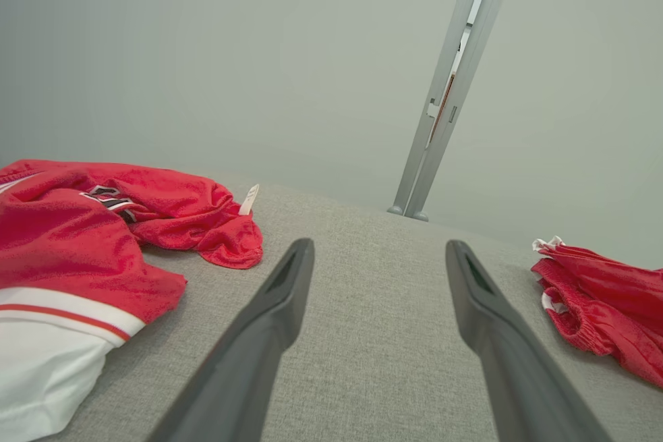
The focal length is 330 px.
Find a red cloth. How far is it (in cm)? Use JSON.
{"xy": [626, 312], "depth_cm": 31.2}
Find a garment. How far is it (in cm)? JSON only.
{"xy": [53, 291], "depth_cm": 18.7}
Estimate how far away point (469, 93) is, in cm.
70.3
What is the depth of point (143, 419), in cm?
18.0
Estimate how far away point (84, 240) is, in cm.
19.6
